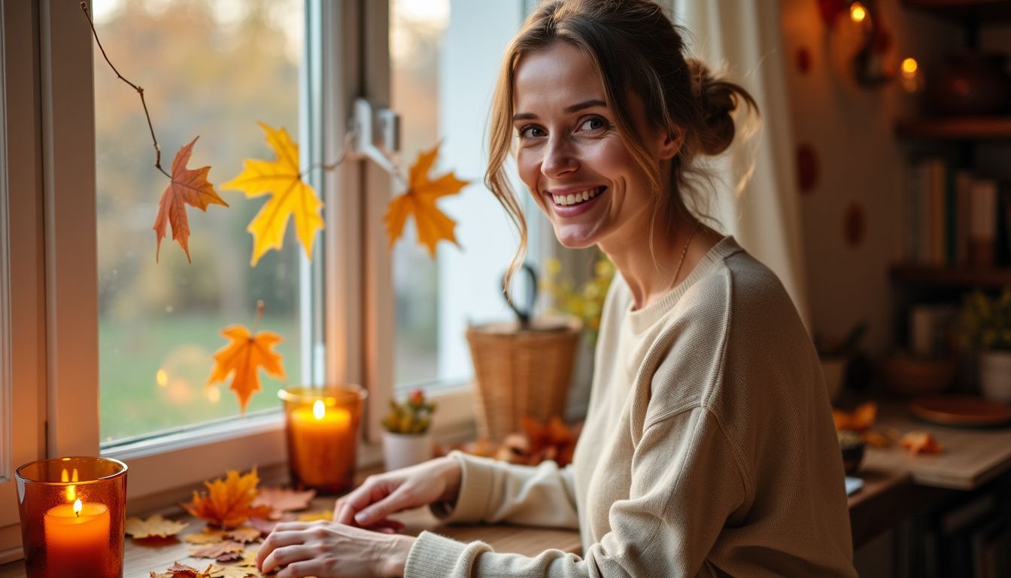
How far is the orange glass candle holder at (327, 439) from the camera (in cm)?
143.7
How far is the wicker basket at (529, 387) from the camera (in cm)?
176.0
